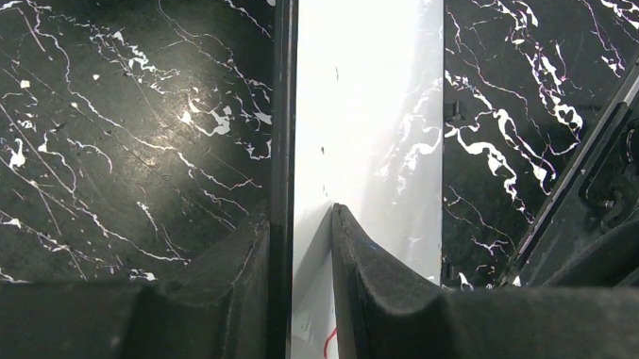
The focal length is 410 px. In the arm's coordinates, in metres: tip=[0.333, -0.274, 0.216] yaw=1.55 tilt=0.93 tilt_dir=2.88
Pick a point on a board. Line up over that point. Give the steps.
Board: at (370, 74)
Where the gripper would land: (302, 211)
Gap right in the picture ≈ 0.032 m
Gap up in the picture ≈ 0.054 m
Picture right, in the arm's axes = (cos(yaw), sin(yaw)) = (cos(1.55), sin(1.55)) = (0.021, 1.000)
Picture up, in the arm's axes = (-sin(yaw), cos(yaw)) = (-1.000, 0.021)
Move = gap right × picture right + gap up × picture up = 0.032 × (0.021, 1.000) + 0.054 × (-1.000, 0.021) = (-0.053, 0.033) m
Target = tip + move = (0.333, -0.274) + (-0.053, 0.033) = (0.280, -0.241) m
Distance to move = √((-0.053)² + 0.033²) = 0.062 m
Already lined up (within 0.02 m)? 0.062 ≥ 0.02, so no
